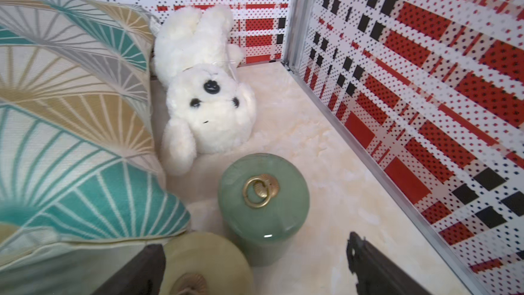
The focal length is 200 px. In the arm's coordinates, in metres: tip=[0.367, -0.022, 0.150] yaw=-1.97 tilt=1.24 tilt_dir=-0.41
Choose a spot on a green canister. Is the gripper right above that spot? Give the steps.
Green canister: at (262, 191)
Spot straight below the gripper: (252, 286)
Offset right in the picture ≈ 0.007 m
Offset up in the picture ≈ 0.063 m
Picture right, in the arm's axes = (cos(yaw), sin(yaw)) = (cos(-1.97), sin(-1.97)) = (-0.389, -0.921)
Picture up, in the arm's axes = (-sin(yaw), cos(yaw)) = (0.921, -0.389)
Move = offset right × picture right + offset up × picture up = 0.007 × (-0.389, -0.921) + 0.063 × (0.921, -0.389) = (0.055, -0.031) m
Goal = tip + move = (0.367, -0.022) + (0.055, -0.031) = (0.422, -0.053) m
Distance to move = √(0.055² + (-0.031)²) = 0.063 m
Lined up (within 0.02 m)? 0.063 ≥ 0.02, so no
